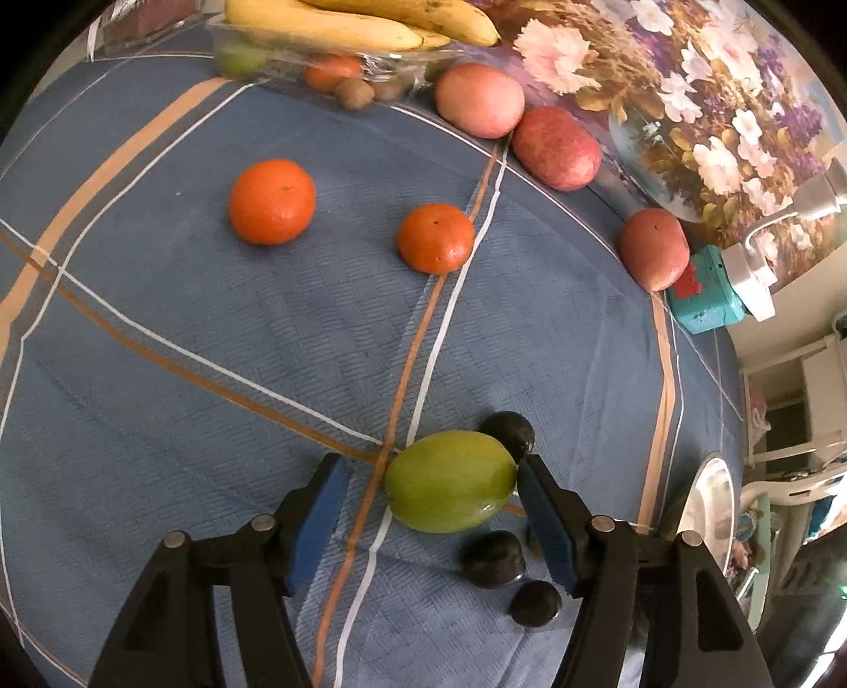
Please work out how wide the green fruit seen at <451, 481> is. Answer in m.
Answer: 0.047
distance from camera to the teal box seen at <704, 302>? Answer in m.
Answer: 0.252
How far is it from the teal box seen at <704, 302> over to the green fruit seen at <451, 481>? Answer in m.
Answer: 0.346
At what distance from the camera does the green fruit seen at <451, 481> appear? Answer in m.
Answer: 0.103
